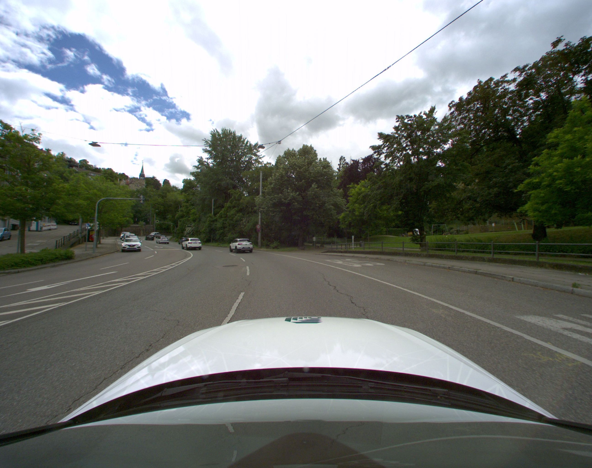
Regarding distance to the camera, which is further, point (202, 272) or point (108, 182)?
point (108, 182)

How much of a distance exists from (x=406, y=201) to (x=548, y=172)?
7654 millimetres

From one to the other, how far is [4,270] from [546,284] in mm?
24185

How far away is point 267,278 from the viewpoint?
328 inches

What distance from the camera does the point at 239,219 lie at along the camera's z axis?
37.9 m

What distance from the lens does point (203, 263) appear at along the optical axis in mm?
14600

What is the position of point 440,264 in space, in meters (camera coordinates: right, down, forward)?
(6.12, 1.38, 9.64)

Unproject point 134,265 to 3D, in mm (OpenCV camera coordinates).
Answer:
(-10613, 2074, 14166)

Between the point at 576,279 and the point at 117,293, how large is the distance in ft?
42.3

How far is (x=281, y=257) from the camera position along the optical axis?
1728 cm

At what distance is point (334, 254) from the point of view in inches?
719

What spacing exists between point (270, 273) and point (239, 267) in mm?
3026

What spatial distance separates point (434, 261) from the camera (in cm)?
1058

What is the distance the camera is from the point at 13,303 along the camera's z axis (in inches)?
234

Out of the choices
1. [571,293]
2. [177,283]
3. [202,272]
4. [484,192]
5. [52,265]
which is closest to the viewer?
[571,293]

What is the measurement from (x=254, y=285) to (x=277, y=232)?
27.7 metres

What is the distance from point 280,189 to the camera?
2841 cm

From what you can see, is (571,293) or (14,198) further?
(14,198)

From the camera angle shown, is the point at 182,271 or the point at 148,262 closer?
the point at 182,271

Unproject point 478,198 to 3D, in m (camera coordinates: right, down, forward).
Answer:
(15.53, -2.93, 19.24)

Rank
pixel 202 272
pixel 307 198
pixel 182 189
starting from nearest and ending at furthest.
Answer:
pixel 202 272, pixel 307 198, pixel 182 189

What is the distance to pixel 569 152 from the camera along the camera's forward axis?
32.1ft

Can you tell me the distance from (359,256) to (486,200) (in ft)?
49.3
